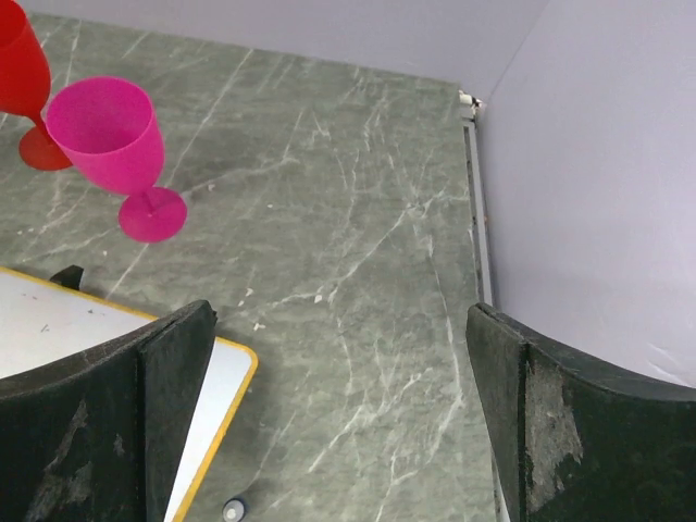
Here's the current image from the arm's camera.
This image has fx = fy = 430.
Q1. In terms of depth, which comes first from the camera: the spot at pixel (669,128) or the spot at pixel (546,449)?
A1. the spot at pixel (546,449)

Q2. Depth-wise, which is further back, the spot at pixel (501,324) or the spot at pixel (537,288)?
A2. the spot at pixel (537,288)

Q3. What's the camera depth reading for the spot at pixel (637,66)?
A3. approx. 37.2 cm

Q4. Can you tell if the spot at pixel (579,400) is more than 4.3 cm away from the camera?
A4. yes

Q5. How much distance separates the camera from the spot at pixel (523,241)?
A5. approx. 53.0 cm

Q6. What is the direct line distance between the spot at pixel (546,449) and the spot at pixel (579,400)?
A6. approx. 1.9 cm

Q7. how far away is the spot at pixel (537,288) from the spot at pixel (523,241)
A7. approx. 6.9 cm

